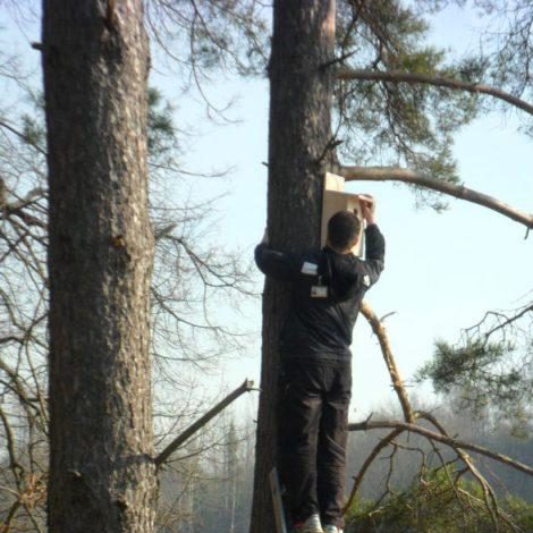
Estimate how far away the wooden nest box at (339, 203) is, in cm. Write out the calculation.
Edge pixels: (327, 171), (325, 245)
Physical span ≈ 32.0 cm
Apparent span = √((327 - 325)² + (245 - 171)²) = 74 px
Focal length ≈ 2300 px
Depth = focal length × physical span / apparent span = 2300 × 32.0 / 74 = 994.6 cm
